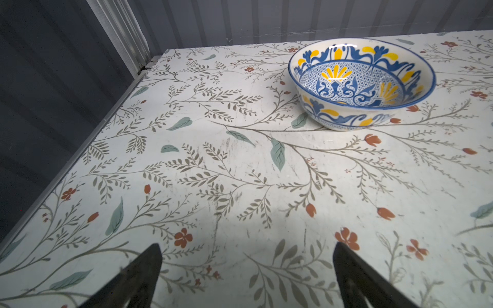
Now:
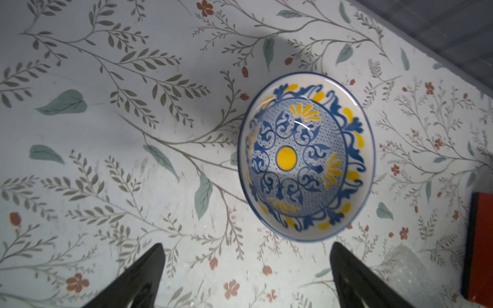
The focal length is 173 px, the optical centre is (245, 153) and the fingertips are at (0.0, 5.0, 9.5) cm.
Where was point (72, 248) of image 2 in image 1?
[180, 206]
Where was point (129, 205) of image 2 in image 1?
[221, 168]
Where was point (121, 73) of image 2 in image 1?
[210, 104]
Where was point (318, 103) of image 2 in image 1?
[341, 60]
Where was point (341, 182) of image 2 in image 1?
[402, 88]
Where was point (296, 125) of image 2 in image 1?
[335, 87]
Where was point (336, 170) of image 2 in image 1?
[391, 89]
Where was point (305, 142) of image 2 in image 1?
[351, 94]
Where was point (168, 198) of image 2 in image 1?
[249, 159]
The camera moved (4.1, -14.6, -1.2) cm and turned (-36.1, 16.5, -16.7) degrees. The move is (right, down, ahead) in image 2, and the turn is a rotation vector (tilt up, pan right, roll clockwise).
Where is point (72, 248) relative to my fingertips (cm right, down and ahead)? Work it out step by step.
Match in image 1: (180, 206)
Lens distortion: small
Corrected for the turn = (180, 206) rotated by (36.1, -16.5, 16.7) degrees = (110, 57)
Parallax in y = 57 - 248 = -191 px
Pixels from centre = 57 - 153 = -96 px
Depth = (focal length · move down - pixels from centre · move ahead) / parallax = (173 · (-14.6) - (-96) · (-1.2)) / (-191) = (-2525.8 - 115.2) / (-191) = -2641 / (-191) = 13.8 cm
Right of the camera ≈ -13.9 cm
Down from the camera ≈ 7.1 cm
Offset = (right, down, depth) - fingertips = (-13.9, 7.1, 13.8) - (0.0, 5.0, 9.5) = (-13.9, 2.1, 4.3) cm
Would closing now pinch that exact spot? no
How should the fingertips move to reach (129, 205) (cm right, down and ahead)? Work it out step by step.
Match in image 1: (221, 168)
Lens distortion: small
Corrected for the turn = (221, 168) rotated by (36.1, -16.5, 16.7) degrees = (170, 25)
Parallax in y = 25 - 205 = -180 px
Pixels from centre = 25 - 153 = -128 px
Depth = (focal length · move down - pixels from centre · move ahead) / parallax = (173 · (-14.6) - (-128) · (-1.2)) / (-180) = (-2525.8 - 153.6) / (-180) = -2679.4 / (-180) = 14.9 cm
Right of the camera ≈ -10.1 cm
Down from the camera ≈ 4.2 cm
Offset = (right, down, depth) - fingertips = (-10.1, 4.2, 14.9) - (0.0, 5.0, 9.5) = (-10.1, -0.8, 5.4) cm
Would closing now pinch that exact spot? no
